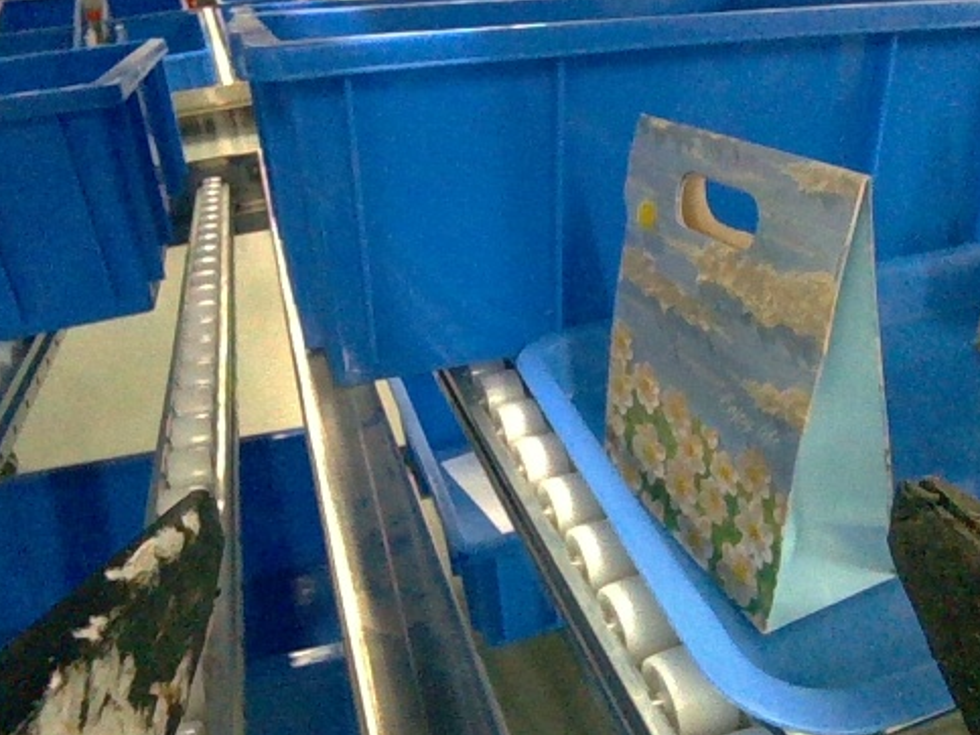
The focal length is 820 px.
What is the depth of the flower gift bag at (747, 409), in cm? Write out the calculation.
Actual span ≈ 15.7 cm
Endpoints: (741, 143), (752, 618)
Span in pixels = √((752 − 741)² + (618 − 143)²) = 475 px
Distance = focal length × actual span / span in pixels = 820 × 15.7 / 475 = 27.1 cm
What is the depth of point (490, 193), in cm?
39.4
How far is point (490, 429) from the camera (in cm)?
43.1
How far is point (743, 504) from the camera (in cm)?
27.2
